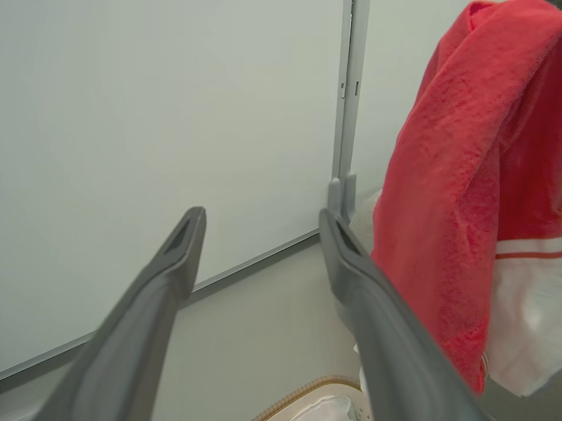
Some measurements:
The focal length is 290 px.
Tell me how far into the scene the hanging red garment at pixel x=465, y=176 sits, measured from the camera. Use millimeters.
152 mm.
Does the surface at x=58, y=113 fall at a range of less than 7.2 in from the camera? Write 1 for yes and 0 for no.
0
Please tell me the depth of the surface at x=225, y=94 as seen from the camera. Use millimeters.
Around 544 mm.
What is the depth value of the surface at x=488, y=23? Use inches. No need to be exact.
Roughly 5 in.
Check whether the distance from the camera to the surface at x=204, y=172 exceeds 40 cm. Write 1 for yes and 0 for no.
1
